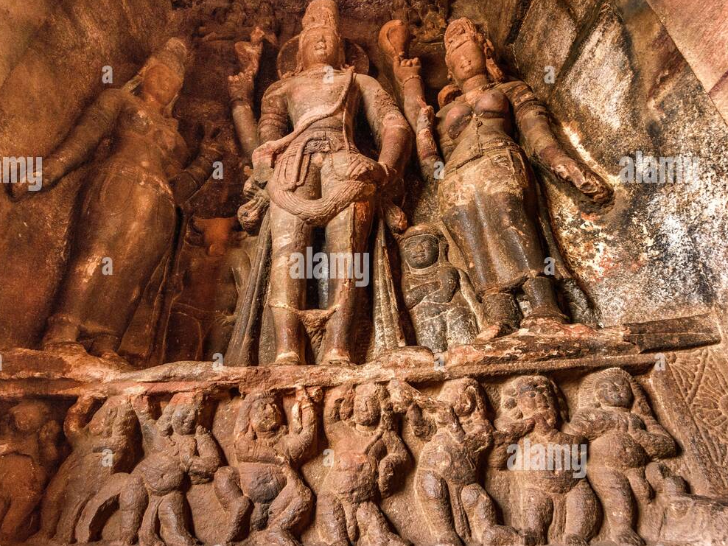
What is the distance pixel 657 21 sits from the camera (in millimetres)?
3834

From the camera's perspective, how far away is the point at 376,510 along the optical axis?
94.6 inches

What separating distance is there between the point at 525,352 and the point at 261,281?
2067 mm

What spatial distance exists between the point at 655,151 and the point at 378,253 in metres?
2.15

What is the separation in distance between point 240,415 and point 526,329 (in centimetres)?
192

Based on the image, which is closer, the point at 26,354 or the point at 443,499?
the point at 443,499

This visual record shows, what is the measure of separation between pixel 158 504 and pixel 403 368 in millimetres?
1615

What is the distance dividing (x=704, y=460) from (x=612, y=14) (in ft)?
12.0

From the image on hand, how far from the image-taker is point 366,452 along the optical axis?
8.37 feet

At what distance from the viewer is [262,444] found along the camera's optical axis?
101 inches

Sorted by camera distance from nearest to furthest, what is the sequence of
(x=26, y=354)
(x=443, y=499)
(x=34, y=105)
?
(x=443, y=499)
(x=26, y=354)
(x=34, y=105)

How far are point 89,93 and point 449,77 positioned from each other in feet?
12.9

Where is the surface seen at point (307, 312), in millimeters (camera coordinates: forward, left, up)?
(3351, 419, -295)

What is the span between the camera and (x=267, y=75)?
6332 millimetres

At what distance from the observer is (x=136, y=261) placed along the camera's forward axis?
3904 millimetres

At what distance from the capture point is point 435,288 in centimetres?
387

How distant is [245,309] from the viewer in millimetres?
3656

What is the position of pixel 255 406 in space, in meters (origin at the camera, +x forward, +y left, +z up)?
(2.65, 0.64, -0.79)

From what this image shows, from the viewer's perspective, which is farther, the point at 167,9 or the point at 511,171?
the point at 167,9

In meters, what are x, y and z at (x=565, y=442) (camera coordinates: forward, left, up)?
(2.64, -1.12, -0.96)

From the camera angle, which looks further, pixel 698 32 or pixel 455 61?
pixel 455 61

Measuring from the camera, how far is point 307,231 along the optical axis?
12.2 ft

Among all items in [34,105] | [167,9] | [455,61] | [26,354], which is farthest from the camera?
[167,9]
